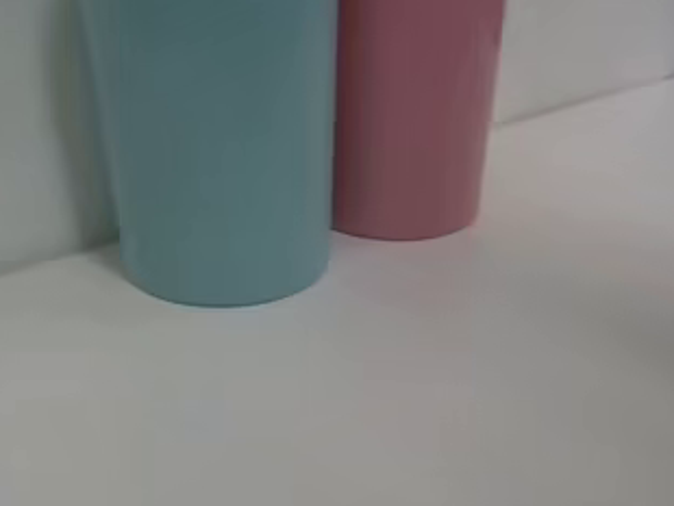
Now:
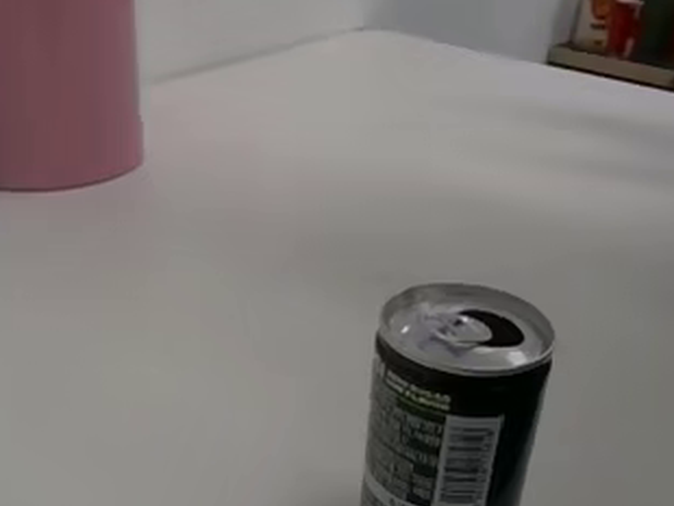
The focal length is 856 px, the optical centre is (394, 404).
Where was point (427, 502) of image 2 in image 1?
out of view
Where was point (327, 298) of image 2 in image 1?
[645, 373]
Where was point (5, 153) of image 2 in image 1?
[376, 208]
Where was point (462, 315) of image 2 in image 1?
out of view
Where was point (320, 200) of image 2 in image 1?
[637, 270]
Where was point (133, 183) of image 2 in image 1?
[472, 238]
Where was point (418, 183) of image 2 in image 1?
out of view
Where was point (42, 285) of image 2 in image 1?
[406, 333]
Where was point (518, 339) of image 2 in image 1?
out of view
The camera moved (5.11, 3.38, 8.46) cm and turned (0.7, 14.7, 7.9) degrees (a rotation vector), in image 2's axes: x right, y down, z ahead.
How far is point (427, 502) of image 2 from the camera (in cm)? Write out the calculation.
Same point in image 1: out of view, so can't triangulate
Depth: about 25.7 cm
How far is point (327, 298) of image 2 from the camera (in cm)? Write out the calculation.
Same point in image 1: (645, 373)
Lens distortion: small
Corrected for the turn = (645, 373) rotated by (-0.7, -14.7, -7.9) degrees = (414, 366)
Shift in x = 414 - 327 = 87 px
Pixels from centre = 414 - 394 = 20 px
Depth = (focal length * move right - pixels from centre * move ahead) / shift = (856 * 5.11 - 20 * 8.46) / 87 = (4374.16 - 169.2) / 87 = 4204.96 / 87 = 48.3 cm
